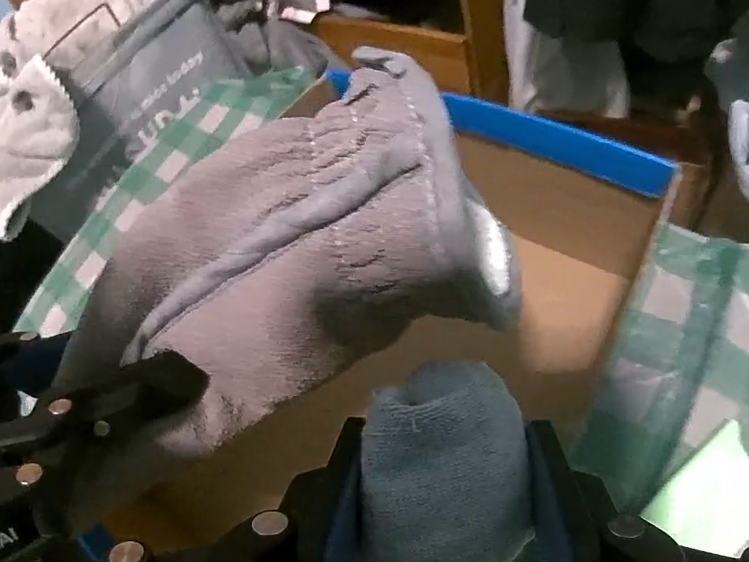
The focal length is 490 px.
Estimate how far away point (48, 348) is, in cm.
12.1
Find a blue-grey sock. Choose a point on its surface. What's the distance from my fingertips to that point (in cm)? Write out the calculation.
Where the fingertips would meet: at (450, 446), depth ≈ 12.9 cm
Blue-grey sock: at (447, 508), depth ≈ 9.2 cm
Forward = object depth - fingertip depth = 9.2 - 12.9 = -3.7 cm
Right of the fingertips ≈ -0.1 cm
Down from the fingertips ≈ 0.3 cm
Total distance = sqrt(forward^2 + right^2 + down^2) = sqrt((-3.7)^2 + (-0.1)^2 + 0.3^2) = 3.7 cm
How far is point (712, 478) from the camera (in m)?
0.223
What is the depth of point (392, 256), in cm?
10.5
